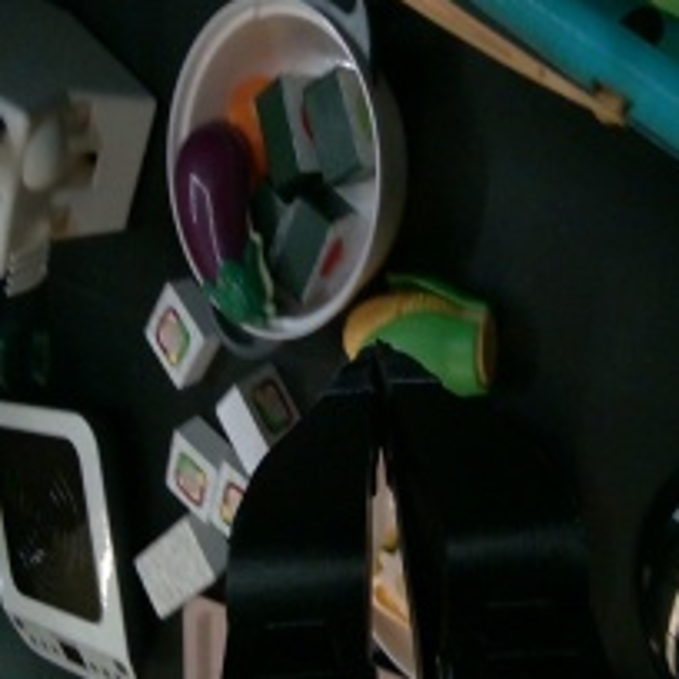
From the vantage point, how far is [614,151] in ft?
0.675

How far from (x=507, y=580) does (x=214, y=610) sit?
33.0cm

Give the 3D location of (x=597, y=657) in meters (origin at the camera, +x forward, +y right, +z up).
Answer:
(0.069, 0.034, -0.031)

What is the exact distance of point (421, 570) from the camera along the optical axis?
0.110m

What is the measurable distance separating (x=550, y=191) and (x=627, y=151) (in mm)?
31

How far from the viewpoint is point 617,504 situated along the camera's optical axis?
0.758 ft

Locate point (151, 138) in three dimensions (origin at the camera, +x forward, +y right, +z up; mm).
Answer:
(316, -114, 92)

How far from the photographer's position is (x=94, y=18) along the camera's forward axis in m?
0.322

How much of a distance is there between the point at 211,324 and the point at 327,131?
118 mm

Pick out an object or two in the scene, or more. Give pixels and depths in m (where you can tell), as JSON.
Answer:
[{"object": "yellow-green fruit", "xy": [417, 327], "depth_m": 0.227}, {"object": "pot", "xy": [387, 181]}]

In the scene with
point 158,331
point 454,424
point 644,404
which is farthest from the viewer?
point 158,331

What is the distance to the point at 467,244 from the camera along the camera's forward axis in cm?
24.0

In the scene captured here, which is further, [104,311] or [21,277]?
[104,311]

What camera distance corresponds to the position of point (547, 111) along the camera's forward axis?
0.213 metres

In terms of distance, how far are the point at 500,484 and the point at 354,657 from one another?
29 millimetres

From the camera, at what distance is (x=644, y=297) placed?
21.1cm

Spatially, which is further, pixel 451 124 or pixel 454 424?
pixel 451 124

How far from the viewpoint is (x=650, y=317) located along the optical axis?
211mm
